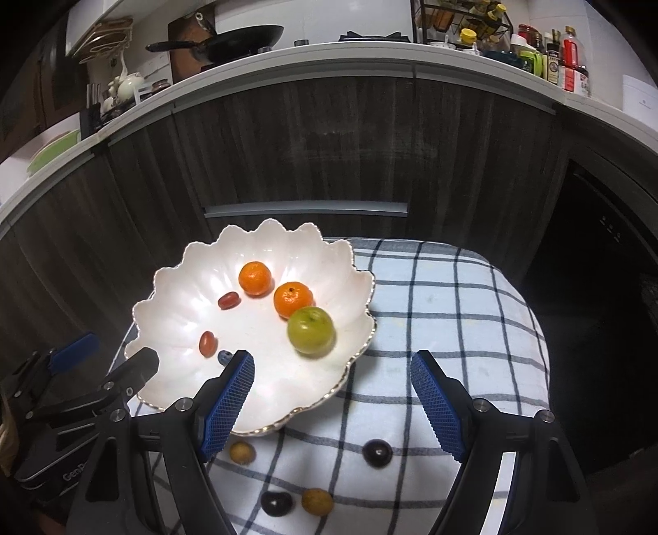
How far is it from the white scalloped plate at <180, 288> over to the checked cloth at <452, 312>, in centimetres?
36.0 cm
How far is it from the green fruit at <311, 336> over to the spot at <198, 155>, in centimetres?
60.5 cm
How far is it from the spot at <385, 158> over to the spot at <374, 124>, in centimetres?
8.2 cm
How far is it from the spot at <337, 438> over to the spot at <260, 337>, in centimetres?
14.5 cm
